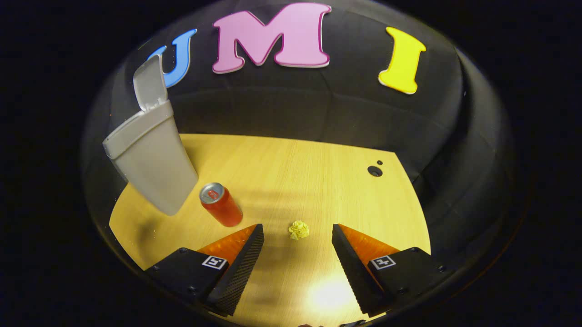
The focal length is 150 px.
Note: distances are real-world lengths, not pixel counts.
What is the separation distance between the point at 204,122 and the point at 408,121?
837mm

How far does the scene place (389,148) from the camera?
0.507 m

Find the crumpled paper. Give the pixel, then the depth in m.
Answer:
(298, 230), 0.272 m

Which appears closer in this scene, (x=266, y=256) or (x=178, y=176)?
(x=266, y=256)

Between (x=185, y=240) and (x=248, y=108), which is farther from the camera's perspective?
(x=248, y=108)

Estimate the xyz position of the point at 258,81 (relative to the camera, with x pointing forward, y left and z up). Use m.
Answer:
(0.370, 0.104, 0.298)

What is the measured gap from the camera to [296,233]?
273mm

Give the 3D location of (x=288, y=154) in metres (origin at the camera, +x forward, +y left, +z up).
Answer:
(0.499, 0.013, 0.048)

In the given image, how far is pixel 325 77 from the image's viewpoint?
0.336 metres

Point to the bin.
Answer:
(149, 163)

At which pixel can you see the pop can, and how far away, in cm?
(220, 205), 23.1 cm

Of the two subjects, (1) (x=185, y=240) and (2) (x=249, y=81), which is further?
(2) (x=249, y=81)

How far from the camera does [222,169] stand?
1.445ft

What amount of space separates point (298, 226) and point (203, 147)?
531 mm

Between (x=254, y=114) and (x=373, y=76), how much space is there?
429mm

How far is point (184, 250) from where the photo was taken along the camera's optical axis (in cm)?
6.5

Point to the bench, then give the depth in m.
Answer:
[318, 182], 0.405 m

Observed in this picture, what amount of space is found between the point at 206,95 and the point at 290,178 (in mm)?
465

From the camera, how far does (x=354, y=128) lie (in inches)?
18.61

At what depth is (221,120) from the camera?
51.9 cm

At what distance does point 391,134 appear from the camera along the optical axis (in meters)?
0.450
